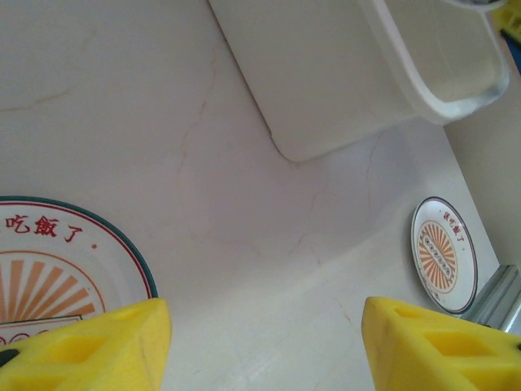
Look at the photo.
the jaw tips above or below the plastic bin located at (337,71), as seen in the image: Below.
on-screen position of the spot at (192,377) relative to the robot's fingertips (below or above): Below.
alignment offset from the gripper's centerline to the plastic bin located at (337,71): 6.2 centimeters right / 4.9 centimeters up.
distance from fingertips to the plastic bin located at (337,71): 23.7 centimeters.
